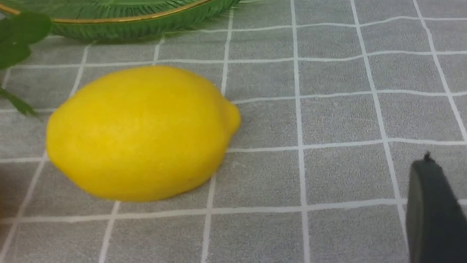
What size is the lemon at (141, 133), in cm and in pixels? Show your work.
Actual span ≈ 8.6 cm
Edges: (46, 133), (233, 133)
Span in the image = 233 − 46 = 187 px
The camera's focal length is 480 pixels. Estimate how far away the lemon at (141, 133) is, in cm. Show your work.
Distance = focal length × actual span ÷ span in the image = 480 × 8.6 ÷ 187 = 22.1 cm
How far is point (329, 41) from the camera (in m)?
0.342
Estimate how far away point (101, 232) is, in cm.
23.6
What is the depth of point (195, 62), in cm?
32.8
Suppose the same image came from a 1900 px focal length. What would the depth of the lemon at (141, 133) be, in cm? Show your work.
Distance = focal length × actual span ÷ span in the image = 1900 × 8.6 ÷ 187 = 87.4 cm
